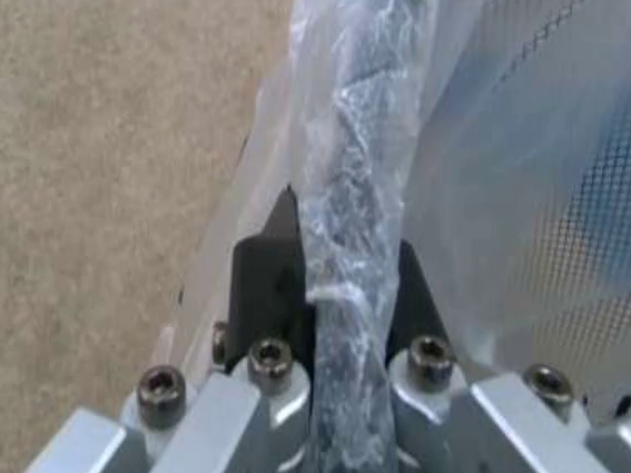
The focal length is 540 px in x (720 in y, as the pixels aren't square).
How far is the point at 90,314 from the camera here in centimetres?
41.7

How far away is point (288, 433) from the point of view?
95 mm

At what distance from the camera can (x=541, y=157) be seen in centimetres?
21.1

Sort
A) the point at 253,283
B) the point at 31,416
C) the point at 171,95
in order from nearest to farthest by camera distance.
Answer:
1. the point at 253,283
2. the point at 31,416
3. the point at 171,95

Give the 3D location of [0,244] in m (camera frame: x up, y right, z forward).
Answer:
(-0.005, -0.261, 0.427)

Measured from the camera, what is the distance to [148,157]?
47.0cm

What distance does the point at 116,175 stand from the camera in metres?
0.461

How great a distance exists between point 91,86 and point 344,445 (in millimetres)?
465

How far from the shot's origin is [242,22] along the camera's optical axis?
525mm

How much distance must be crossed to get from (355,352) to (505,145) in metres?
0.128

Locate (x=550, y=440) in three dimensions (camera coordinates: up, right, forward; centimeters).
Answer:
(-2.2, 3.3, 8.0)

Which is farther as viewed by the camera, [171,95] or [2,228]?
[171,95]

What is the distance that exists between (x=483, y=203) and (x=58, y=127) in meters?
0.395

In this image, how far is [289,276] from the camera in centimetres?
11.2

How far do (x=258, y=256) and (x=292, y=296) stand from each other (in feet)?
0.035

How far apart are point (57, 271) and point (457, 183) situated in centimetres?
34.1

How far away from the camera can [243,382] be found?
0.090m

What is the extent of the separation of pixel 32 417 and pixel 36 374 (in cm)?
2.5

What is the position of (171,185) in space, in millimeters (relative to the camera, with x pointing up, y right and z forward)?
(33, -125, 463)

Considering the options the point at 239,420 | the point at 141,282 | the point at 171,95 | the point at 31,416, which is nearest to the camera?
the point at 239,420

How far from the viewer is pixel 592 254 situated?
227mm

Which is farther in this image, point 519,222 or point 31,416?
point 31,416

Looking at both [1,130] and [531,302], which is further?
[1,130]
